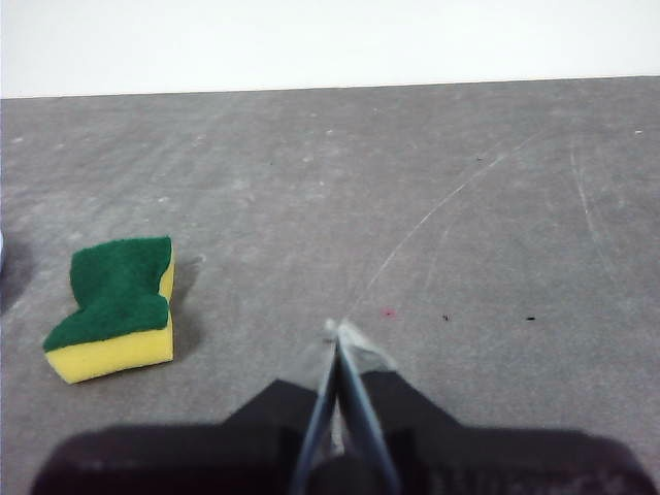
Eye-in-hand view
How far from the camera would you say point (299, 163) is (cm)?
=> 52.1 centimetres
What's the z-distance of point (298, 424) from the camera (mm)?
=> 79 millimetres
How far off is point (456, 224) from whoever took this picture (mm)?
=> 397 millimetres
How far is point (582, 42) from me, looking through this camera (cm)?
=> 69.0 centimetres
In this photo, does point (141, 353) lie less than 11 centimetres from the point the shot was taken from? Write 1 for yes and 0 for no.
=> 0
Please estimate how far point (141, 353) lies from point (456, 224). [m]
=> 0.262 metres
